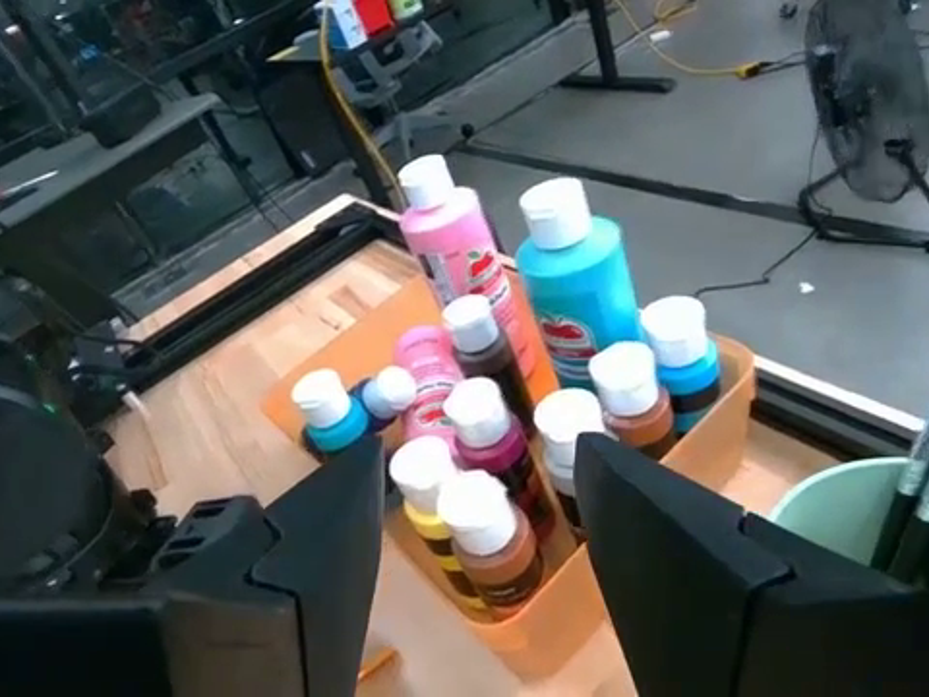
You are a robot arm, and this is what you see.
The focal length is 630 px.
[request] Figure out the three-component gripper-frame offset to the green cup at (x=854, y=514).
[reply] 124 mm right, 63 mm down, 70 mm forward.
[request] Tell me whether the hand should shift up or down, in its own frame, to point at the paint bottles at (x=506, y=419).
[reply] Down.
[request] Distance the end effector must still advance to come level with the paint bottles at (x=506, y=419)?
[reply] 168 mm.
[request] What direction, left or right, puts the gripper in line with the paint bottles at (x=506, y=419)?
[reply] Right.
